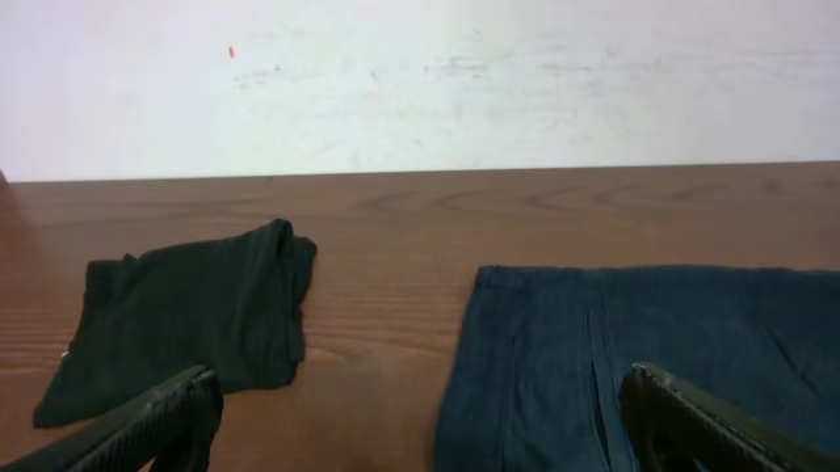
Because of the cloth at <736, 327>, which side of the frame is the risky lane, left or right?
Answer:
Right.
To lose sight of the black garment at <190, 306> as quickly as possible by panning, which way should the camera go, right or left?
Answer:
Right.
